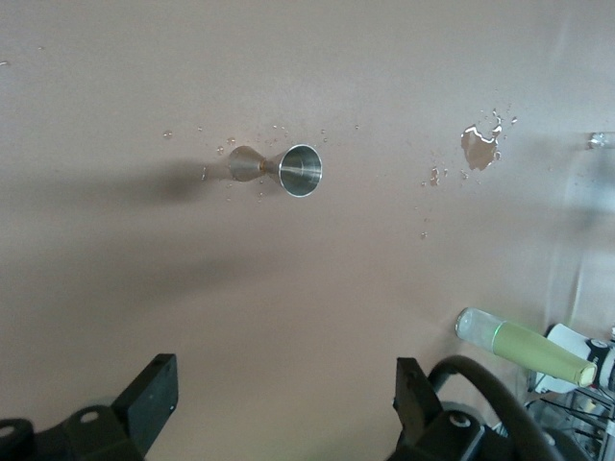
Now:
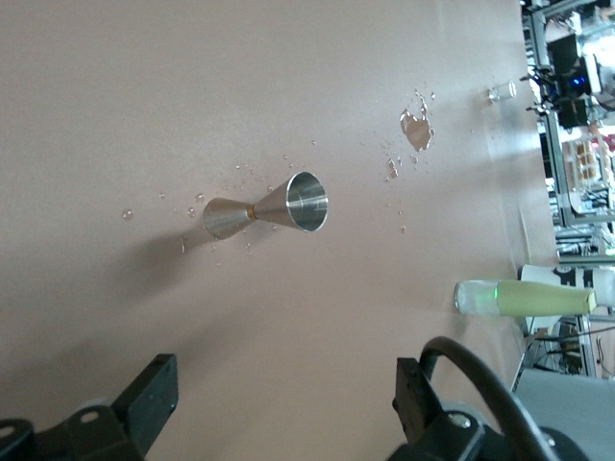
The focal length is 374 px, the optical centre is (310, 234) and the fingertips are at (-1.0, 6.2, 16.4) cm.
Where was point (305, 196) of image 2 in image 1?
[306, 166]
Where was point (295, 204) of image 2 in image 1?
[295, 170]
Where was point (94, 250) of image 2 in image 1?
[132, 153]
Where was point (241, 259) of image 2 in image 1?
[250, 203]
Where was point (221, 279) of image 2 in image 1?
[227, 213]
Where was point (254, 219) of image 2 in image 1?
[263, 172]
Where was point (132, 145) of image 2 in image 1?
[188, 81]
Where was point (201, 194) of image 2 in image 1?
[234, 138]
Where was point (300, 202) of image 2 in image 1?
[301, 170]
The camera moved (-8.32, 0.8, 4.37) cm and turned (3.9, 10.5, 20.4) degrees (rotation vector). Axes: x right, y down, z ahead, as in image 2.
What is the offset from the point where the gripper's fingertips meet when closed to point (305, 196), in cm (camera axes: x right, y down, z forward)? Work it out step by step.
In image 1: (306, 166)
Lens distortion: small
Corrected for the turn = (306, 166) rotated by (-3.9, -10.5, -20.4) degrees = (219, 208)
Disparity in x = 219 - 305 = -86 px
Pixels from centre = 219 - 310 = -91 px
Depth = (focal length * move right - pixels from centre * move ahead) / disparity = (374 * (-8.32) - (-91) * 4.37) / (-86) = (-3111.68 - (-397.67)) / (-86) = -2714.01 / (-86) = 31.6 cm
Right of the camera = (x - centre x) * depth / focal length = (305 - 310) * 31.6 / 374 = -0.4 cm
Down from the camera = (y - centre y) * depth / focal length = (196 - 234) * 31.6 / 374 = -3.2 cm
From the fingertips = (right, down, depth) - fingertips = (-0.4, -3.2, 31.6) - (-1.0, 6.2, 16.4) = (0.6, -9.4, 15.2) cm
Between the fingers? no
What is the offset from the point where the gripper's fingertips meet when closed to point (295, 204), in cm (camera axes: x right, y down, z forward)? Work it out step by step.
In image 1: (295, 170)
Lens distortion: small
Corrected for the turn = (295, 170) rotated by (-3.9, -10.5, -20.4) degrees = (209, 216)
Disparity in x = 209 - 295 = -86 px
Pixels from centre = 209 - 310 = -101 px
Depth = (focal length * move right - pixels from centre * move ahead) / disparity = (374 * (-8.32) - (-101) * 4.37) / (-86) = (-3111.68 - (-441.37)) / (-86) = -2670.31 / (-86) = 31.1 cm
Right of the camera = (x - centre x) * depth / focal length = (295 - 310) * 31.1 / 374 = -1.2 cm
Down from the camera = (y - centre y) * depth / focal length = (204 - 234) * 31.1 / 374 = -2.5 cm
From the fingertips = (right, down, depth) - fingertips = (-1.2, -2.5, 31.1) - (-1.0, 6.2, 16.4) = (-0.2, -8.7, 14.7) cm
Between the fingers? no
